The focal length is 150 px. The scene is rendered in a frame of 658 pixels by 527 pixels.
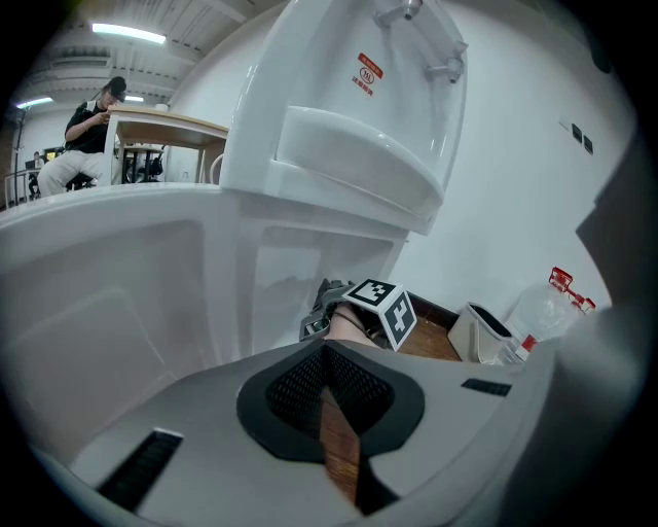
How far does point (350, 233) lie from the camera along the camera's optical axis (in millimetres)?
197

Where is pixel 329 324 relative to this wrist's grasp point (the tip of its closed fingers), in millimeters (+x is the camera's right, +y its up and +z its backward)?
(-4, -41, -112)

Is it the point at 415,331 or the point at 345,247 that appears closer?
the point at 345,247

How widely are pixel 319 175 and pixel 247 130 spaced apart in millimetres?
52

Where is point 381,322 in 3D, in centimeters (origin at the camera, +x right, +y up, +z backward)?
(6.6, -7.4, -17.5)

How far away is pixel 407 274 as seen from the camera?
71.0 centimetres

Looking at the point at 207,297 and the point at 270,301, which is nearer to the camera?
the point at 207,297

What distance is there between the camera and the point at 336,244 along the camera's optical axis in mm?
398

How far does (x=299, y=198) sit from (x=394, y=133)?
5.57 inches

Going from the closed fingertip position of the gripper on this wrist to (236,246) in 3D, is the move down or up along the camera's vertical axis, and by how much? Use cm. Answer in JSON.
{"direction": "up", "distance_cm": 6.6}

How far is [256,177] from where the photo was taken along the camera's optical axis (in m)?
0.08

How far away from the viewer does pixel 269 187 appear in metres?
0.09

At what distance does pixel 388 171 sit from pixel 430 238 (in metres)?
0.68

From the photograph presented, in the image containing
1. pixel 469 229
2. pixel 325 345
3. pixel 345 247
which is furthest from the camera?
pixel 469 229

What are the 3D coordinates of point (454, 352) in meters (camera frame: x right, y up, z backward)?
(0.622, -0.443, -0.563)

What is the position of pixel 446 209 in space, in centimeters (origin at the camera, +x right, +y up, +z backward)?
(52.6, 23.0, -56.5)

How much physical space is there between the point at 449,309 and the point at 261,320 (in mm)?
835

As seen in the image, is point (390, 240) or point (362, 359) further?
point (390, 240)

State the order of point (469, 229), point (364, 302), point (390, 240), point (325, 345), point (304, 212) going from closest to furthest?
point (325, 345), point (304, 212), point (364, 302), point (390, 240), point (469, 229)

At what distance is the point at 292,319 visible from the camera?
0.44 metres

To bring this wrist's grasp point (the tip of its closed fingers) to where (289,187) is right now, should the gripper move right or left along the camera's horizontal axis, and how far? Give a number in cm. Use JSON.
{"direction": "left", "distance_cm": 3.2}

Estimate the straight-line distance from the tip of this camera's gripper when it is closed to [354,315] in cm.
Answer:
11.1

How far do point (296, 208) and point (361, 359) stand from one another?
130 millimetres

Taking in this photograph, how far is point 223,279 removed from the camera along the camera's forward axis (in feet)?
0.38

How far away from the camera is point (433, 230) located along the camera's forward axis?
2.008 ft

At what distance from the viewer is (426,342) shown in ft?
1.94

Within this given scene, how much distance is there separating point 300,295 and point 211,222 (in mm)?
383
